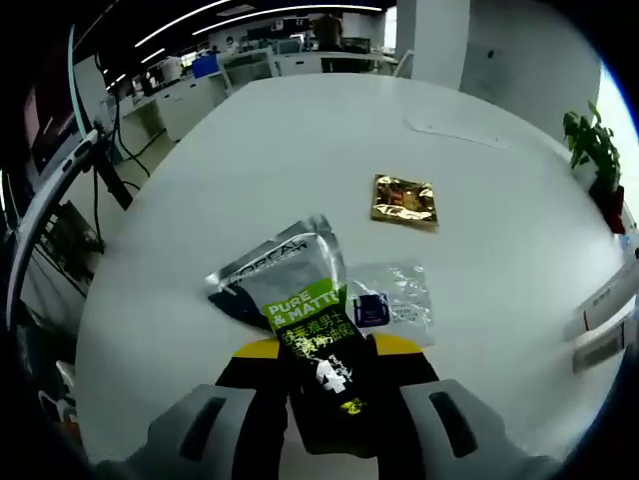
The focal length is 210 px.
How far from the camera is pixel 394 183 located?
21.1 cm

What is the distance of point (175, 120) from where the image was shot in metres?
1.717

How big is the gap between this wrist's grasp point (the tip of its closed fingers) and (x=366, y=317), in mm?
31

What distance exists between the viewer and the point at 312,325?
104mm

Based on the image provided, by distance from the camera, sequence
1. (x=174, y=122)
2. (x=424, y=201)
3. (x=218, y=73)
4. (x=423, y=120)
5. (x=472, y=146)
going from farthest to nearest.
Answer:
(x=174, y=122), (x=218, y=73), (x=423, y=120), (x=472, y=146), (x=424, y=201)

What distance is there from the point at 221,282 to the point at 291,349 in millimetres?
82

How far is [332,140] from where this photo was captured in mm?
272

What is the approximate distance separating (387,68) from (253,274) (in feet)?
9.730

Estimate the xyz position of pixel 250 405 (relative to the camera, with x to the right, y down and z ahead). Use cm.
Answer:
(-2.5, 5.6, 5.2)

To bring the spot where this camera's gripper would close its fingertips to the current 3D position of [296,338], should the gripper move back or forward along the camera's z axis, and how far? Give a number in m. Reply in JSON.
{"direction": "back", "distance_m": 0.023}

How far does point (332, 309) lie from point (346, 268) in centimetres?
5.1

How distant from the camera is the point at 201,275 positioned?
0.499 feet

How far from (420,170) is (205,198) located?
0.843 ft

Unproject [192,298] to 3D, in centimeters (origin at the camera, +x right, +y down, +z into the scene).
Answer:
(-10.4, 4.6, 13.9)

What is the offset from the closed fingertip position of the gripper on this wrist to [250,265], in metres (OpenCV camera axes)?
(-0.051, -0.032, 0.023)

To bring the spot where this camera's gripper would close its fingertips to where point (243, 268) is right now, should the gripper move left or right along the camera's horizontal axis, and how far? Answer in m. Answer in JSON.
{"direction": "left", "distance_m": 0.058}

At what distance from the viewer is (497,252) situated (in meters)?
0.157

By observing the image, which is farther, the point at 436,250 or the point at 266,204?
the point at 266,204

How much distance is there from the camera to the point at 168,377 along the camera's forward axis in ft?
0.323

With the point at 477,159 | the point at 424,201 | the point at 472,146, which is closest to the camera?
the point at 424,201

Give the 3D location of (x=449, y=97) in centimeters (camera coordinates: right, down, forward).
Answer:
(44.9, -50.7, 52.8)

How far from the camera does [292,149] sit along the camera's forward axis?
0.261m

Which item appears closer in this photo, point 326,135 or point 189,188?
point 189,188

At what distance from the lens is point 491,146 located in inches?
11.81

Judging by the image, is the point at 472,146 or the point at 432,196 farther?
the point at 472,146

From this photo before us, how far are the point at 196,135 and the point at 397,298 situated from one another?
451 millimetres

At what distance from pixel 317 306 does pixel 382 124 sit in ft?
1.058
